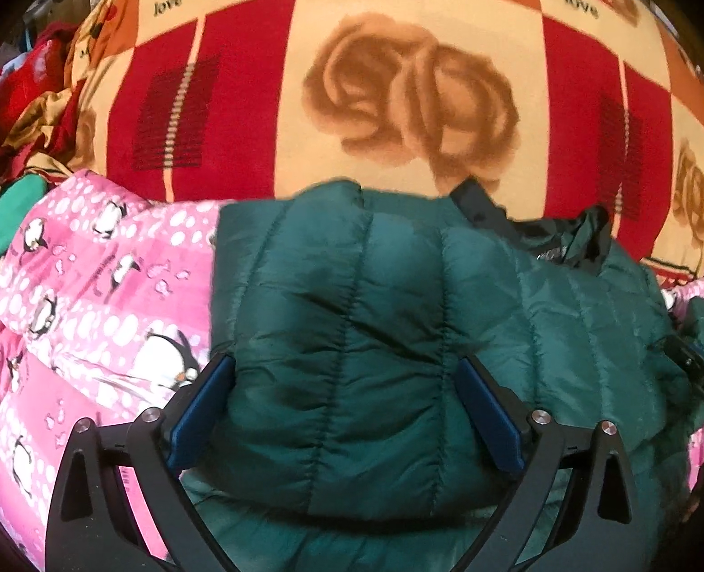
### Tell me if the green puffer jacket at <372, 328> is nearer to the camera than 9 centimetres. Return a boolean.
false

### Estimate the camera's range to the surface at <390, 439>.
The camera is 9.0 centimetres from the surface at <390, 439>.

### what depth is the surface at <175, 429> at
Close to 6.1 centimetres.

### Find the real distance, not the image one, between the surface at <468, 124> and the green puffer jacket at <372, 328>.
20.5 centimetres

### Which is further into the scene, the surface at <468, 124> or the surface at <121, 325>?
The farther one is the surface at <468, 124>.

### Work out which of the surface at <188, 84> and the surface at <335, 480> is closer to the camera.
The nearer one is the surface at <335, 480>.

### How far does the surface at <347, 269> sit from the surface at <121, 325>?
Straight line: 16.2 centimetres.

### how far is it the surface at <335, 480> to the surface at <175, 429>
It's about 5.7 centimetres.

